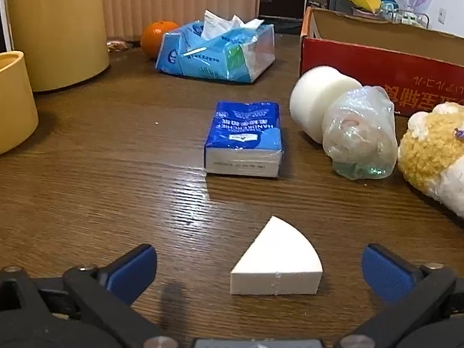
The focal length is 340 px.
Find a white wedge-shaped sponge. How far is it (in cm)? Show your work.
Location: (280, 263)
Opposite edges: (243, 255), (317, 255)
Size in pixels = 317 - 243 = 74 px
True size ~ 3.6 cm
Distance = focal length * true size / size in pixels = 340 * 3.6 / 74 = 16.5 cm
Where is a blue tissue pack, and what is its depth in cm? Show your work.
Location: (243, 143)
Opposite edges: (206, 139), (281, 139)
Size in pixels = 281 - 206 = 75 px
True size ~ 5.1 cm
Distance = focal length * true size / size in pixels = 340 * 5.1 / 75 = 23.1 cm
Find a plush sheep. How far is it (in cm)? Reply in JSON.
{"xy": [441, 161], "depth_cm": 20.1}
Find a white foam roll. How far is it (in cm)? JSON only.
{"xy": [320, 86], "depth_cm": 24.9}
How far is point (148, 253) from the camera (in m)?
0.127
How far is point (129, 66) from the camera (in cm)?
43.4
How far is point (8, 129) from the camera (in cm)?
24.6
